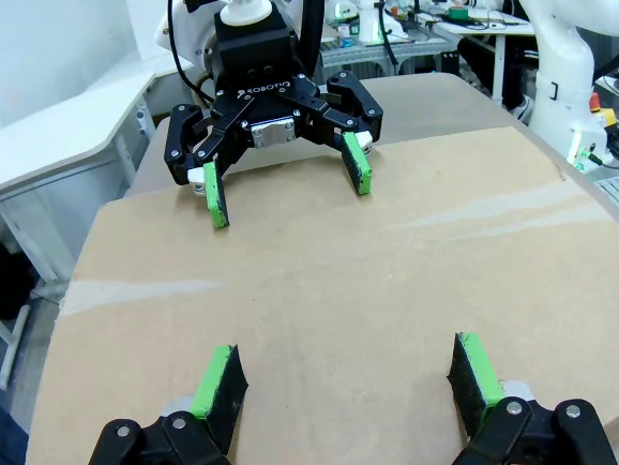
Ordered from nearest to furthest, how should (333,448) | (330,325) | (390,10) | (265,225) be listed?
(333,448), (330,325), (265,225), (390,10)

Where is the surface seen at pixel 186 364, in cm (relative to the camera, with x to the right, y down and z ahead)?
(-5.2, 5.6, 15.3)

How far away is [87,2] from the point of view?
1835mm

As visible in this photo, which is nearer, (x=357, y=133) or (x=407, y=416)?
(x=407, y=416)

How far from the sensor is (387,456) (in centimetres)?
11.5

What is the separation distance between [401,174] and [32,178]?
78.1 centimetres

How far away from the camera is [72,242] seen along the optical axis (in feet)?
5.14

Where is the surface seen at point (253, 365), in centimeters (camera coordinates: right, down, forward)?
(-2.3, 5.4, 15.1)

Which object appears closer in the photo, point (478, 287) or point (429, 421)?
point (429, 421)

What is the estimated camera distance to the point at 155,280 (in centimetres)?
20.3

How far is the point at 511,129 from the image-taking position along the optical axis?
29.7 cm

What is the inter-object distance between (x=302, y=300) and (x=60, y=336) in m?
0.13

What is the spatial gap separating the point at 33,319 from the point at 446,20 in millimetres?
2456

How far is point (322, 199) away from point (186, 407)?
0.17m

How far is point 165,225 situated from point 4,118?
5.195 ft

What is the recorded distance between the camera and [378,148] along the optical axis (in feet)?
0.95

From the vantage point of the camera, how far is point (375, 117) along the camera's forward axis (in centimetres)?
25.5

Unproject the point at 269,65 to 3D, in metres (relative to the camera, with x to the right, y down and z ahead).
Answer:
(-0.028, -0.117, 0.255)

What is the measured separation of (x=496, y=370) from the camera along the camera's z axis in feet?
0.44

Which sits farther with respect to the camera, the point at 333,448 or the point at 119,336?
the point at 119,336

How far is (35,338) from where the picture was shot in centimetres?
146.1

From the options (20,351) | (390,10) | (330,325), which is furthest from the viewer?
(390,10)

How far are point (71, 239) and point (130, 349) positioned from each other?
5.706 feet
